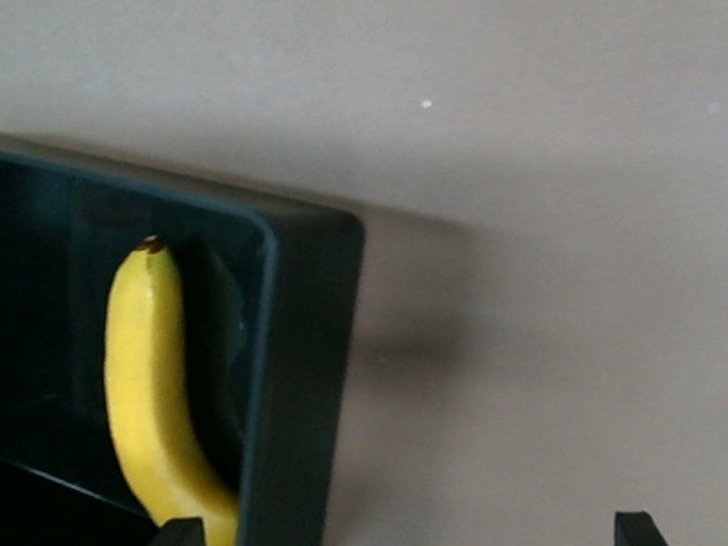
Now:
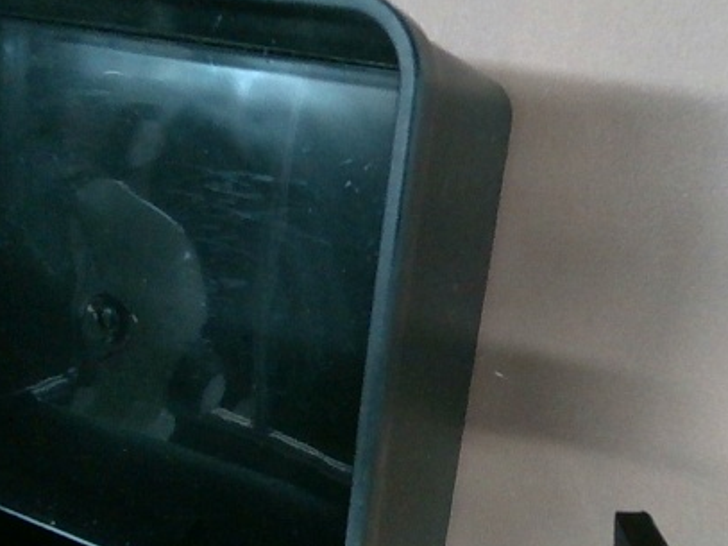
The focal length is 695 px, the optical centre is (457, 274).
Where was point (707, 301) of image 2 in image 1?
[494, 309]
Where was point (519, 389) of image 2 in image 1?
[395, 368]
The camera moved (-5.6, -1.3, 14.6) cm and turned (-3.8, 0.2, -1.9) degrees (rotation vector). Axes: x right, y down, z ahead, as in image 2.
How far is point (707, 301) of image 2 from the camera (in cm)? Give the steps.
Same point in image 1: (494, 309)
Lens distortion: small
With the camera's turn undone = (494, 309) rotated by (3.8, -0.2, 1.9) degrees = (491, 264)
Parallax in x = 491 - 707 = -216 px
Pixels from centre = 491 - 457 = 34 px
Depth = (focal length * move right - pixels from centre * move ahead) / parallax = (695 * (-5.6) - 34 * 14.6) / (-216) = (-3892 - 496.4) / (-216) = -4388.4 / (-216) = 20.3 cm
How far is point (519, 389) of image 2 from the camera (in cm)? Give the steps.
Same point in image 1: (395, 368)
Lens distortion: small
With the camera's turn undone = (395, 368) rotated by (3.8, -0.2, 1.9) degrees = (391, 319)
Parallax in x = 391 - 519 = -128 px
Pixels from centre = 391 - 457 = -66 px
Depth = (focal length * move right - pixels from centre * move ahead) / parallax = (695 * (-5.6) - (-66) * 14.6) / (-128) = (-3892 - (-963.6)) / (-128) = -2928.4 / (-128) = 22.9 cm
